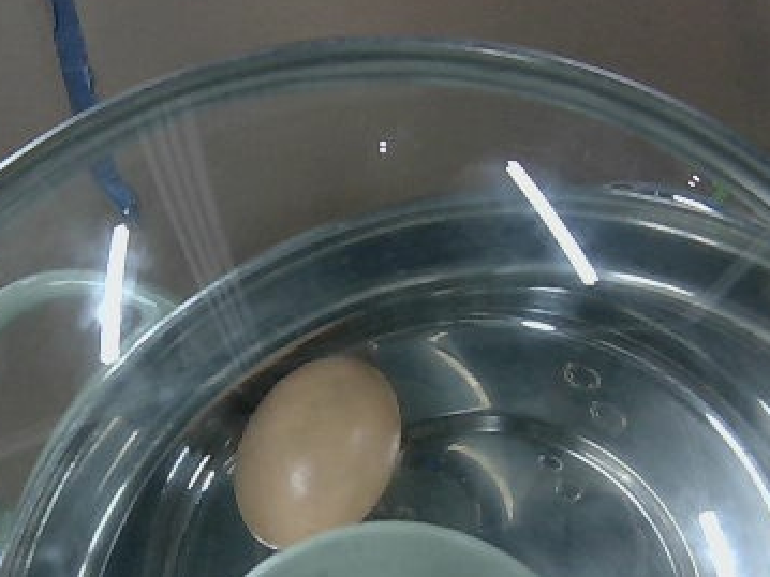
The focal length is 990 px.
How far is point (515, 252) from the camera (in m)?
0.23
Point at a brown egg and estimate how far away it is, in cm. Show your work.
Location: (322, 438)
Edge pixels: (234, 476), (400, 419)
Apparent span = √((400 − 234)² + (476 − 419)²) = 176 px
Real span ≈ 4.8 cm
Depth = focal length × real span / apparent span = 990 × 4.8 / 176 = 27.0 cm
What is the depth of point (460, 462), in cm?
28.7
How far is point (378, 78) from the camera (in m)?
0.20
